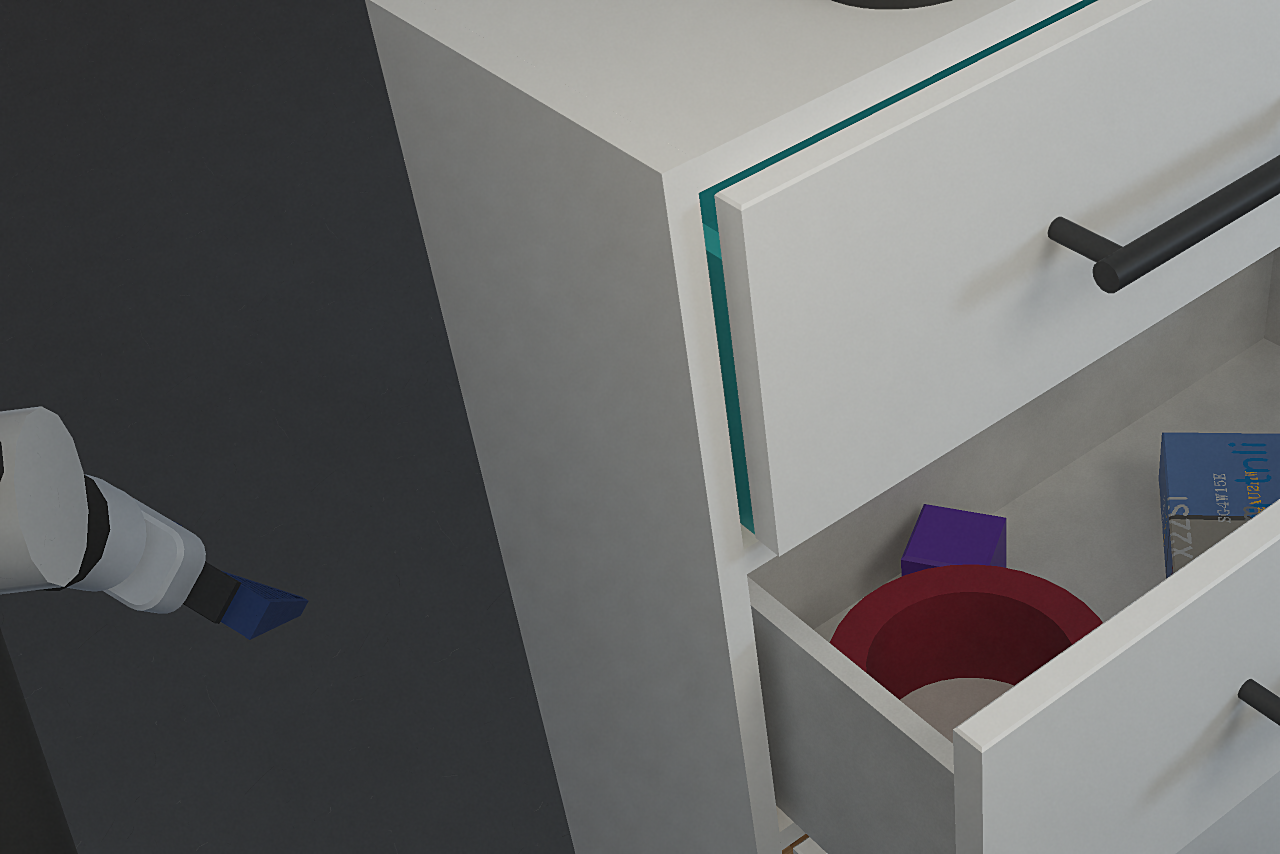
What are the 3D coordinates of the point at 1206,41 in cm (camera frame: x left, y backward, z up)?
(-18.3, -55.9, 12.4)

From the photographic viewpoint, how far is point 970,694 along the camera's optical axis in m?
0.684

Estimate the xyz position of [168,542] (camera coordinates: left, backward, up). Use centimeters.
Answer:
(22.0, -80.9, -5.4)

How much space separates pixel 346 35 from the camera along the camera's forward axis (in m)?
1.940

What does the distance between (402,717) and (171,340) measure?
0.527 m

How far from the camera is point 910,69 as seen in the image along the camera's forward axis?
1.645 ft

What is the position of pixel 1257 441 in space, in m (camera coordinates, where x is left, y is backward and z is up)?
(-0.262, -0.735, -0.006)

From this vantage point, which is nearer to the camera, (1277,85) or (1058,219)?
(1058,219)

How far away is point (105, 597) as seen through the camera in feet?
4.124

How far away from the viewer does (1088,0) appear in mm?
783

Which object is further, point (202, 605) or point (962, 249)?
point (202, 605)

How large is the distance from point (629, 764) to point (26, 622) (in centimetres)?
68.2

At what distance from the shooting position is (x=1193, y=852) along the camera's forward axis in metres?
0.860

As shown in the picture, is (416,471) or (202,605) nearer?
(202,605)

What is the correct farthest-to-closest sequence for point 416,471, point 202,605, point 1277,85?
1. point 416,471
2. point 202,605
3. point 1277,85

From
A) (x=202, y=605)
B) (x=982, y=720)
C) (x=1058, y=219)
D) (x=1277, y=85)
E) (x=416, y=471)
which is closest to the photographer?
(x=982, y=720)

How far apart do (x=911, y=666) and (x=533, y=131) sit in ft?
0.922

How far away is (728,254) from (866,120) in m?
0.057

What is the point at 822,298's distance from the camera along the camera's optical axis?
0.506m

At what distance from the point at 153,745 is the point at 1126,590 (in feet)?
2.242

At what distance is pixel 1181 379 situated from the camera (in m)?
0.805

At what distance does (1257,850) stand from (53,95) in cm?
151.9

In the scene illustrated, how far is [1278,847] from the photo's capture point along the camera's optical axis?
36.46 inches
